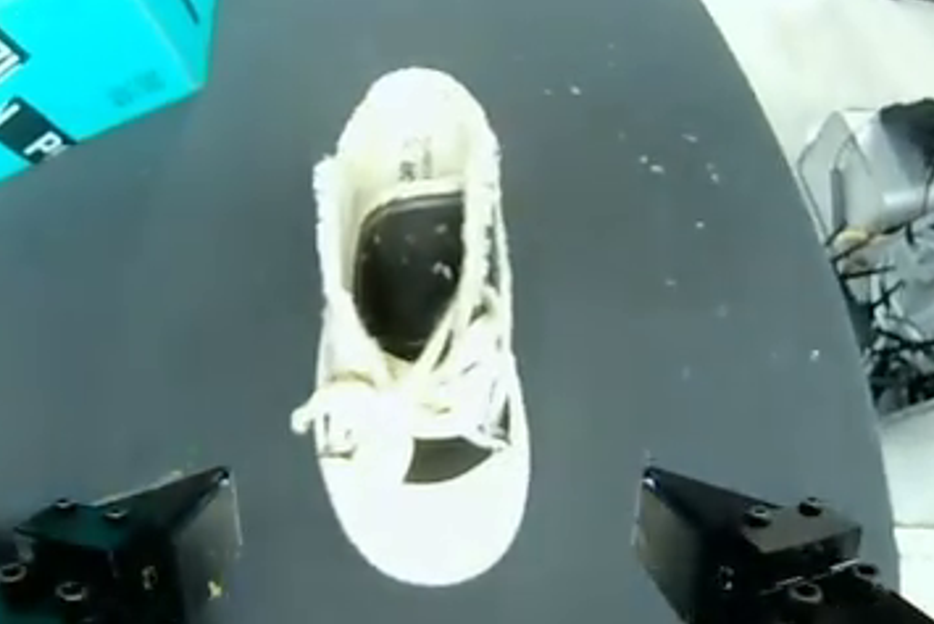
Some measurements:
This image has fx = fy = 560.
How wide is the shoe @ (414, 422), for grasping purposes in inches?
3.0
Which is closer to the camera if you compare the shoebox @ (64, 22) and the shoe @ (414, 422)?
shoe
